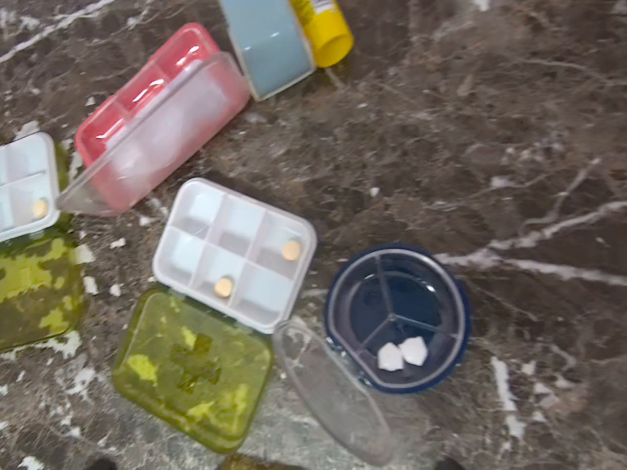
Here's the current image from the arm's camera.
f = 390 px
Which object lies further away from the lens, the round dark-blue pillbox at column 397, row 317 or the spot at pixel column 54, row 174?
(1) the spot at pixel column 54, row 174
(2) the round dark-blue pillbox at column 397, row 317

1

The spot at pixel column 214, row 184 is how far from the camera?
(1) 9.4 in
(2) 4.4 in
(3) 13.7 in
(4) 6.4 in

1

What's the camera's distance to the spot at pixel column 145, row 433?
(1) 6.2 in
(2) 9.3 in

2

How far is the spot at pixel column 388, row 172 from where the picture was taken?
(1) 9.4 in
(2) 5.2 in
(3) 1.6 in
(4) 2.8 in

1

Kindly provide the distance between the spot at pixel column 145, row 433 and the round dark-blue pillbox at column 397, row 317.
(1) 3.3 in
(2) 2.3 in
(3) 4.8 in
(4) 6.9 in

4

